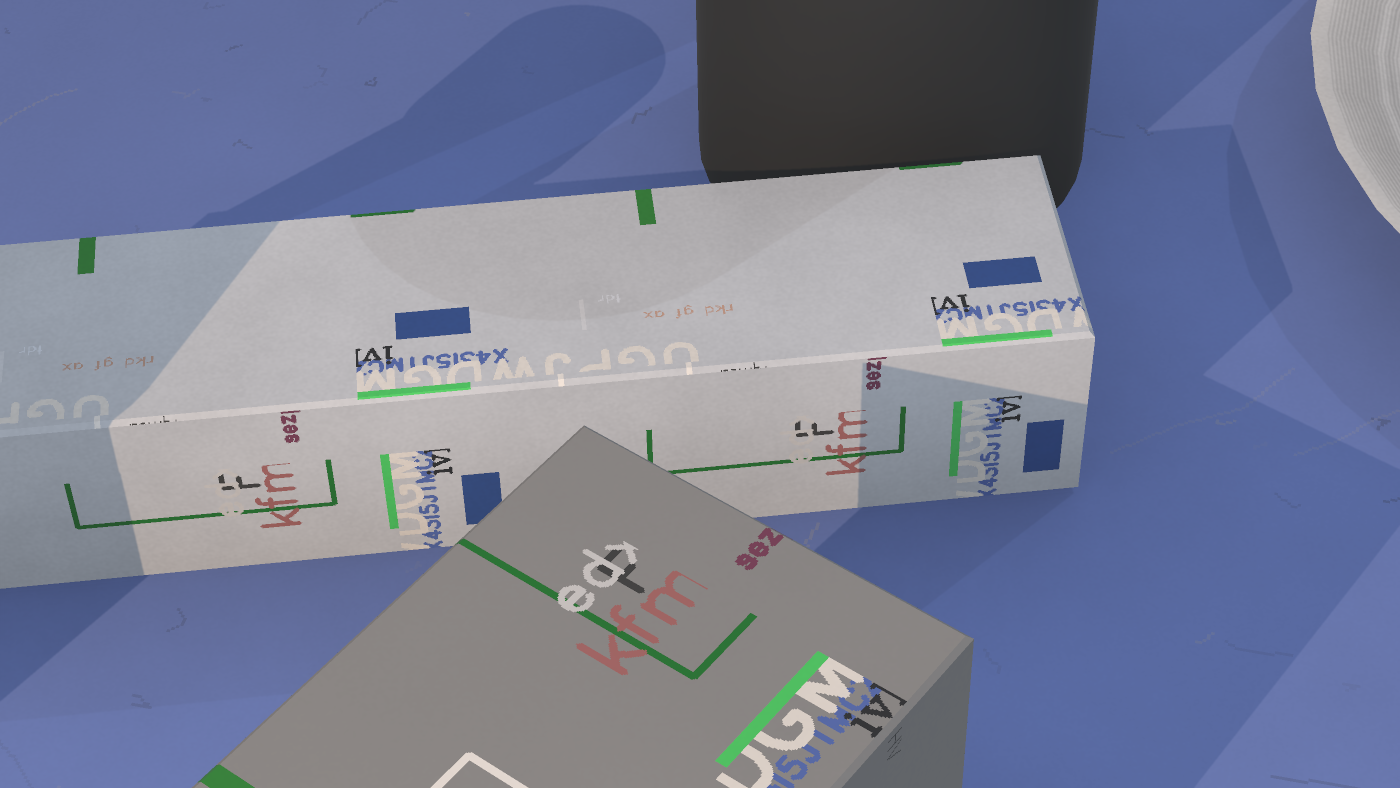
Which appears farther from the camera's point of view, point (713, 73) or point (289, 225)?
point (713, 73)

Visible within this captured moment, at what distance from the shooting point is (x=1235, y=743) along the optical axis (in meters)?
0.442

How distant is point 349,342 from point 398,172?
0.091 metres

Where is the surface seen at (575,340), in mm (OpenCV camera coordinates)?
(-20, -9, 455)

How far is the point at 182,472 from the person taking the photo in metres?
0.453

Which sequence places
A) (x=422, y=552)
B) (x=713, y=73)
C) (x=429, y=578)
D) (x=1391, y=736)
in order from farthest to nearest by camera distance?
(x=713, y=73) → (x=422, y=552) → (x=1391, y=736) → (x=429, y=578)

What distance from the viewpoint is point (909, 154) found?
1.639 feet

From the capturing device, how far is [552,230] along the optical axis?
47.3 cm

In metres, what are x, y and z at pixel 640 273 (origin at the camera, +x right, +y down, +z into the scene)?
(-0.010, -0.020, 0.465)

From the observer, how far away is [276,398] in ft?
1.465

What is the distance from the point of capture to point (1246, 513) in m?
0.475

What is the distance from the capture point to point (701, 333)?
0.455 metres

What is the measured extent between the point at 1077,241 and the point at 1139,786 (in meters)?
0.123

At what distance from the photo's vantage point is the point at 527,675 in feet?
1.189

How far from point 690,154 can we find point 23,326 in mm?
140

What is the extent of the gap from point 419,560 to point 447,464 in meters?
0.021

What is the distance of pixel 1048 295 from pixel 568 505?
0.111m

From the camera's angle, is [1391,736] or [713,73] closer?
[1391,736]

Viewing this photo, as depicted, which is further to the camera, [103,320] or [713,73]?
[713,73]

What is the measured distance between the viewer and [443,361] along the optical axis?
0.452m

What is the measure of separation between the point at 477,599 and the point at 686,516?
3.1 centimetres

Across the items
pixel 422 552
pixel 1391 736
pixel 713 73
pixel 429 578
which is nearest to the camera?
pixel 429 578

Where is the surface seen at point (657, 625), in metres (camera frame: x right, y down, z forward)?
(-0.005, 0.030, 0.368)
